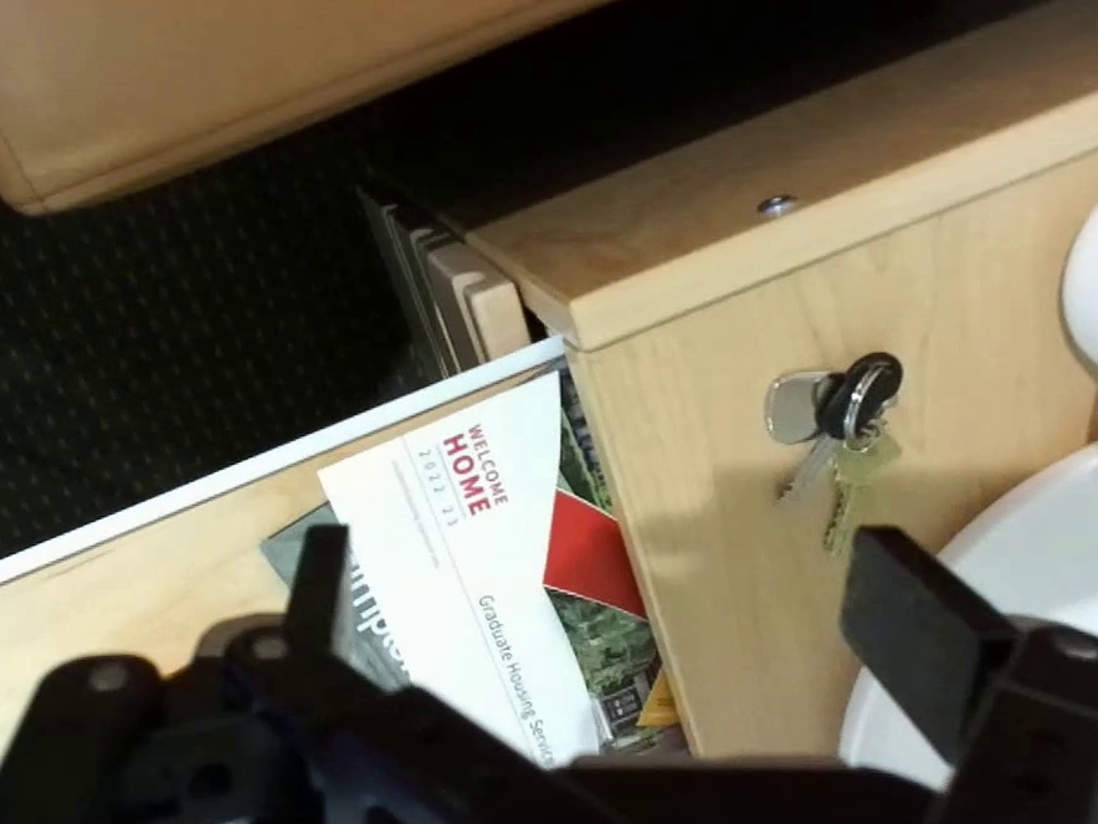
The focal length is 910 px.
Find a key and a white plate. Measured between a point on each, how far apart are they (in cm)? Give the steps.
Key: pixel (872, 451), depth ≈ 33.2 cm
White plate: pixel (1060, 554), depth ≈ 36.1 cm
Offset in the image plane ≈ 9.7 cm
Depth offset = 36.1 - 33.2 = 2.9 cm
Straight-line distance = √(offset in the image plane² + depth offset²) = √(9.7² + 2.9²) = 10.1 cm
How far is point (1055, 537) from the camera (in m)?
0.36
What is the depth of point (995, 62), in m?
0.37
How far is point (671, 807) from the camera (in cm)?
9.0
